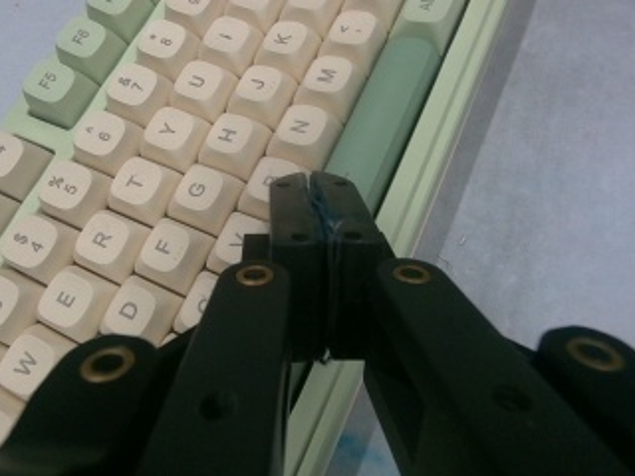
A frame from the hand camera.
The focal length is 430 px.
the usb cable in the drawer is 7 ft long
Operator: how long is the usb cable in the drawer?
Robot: 7 ft
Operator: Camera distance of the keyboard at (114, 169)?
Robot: 12.6 centimeters
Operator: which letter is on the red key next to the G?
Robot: no red key there, the keys around G are cream
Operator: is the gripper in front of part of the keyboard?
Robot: yes, it covers part of it
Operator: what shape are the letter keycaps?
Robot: They're squarish with rounded corners.
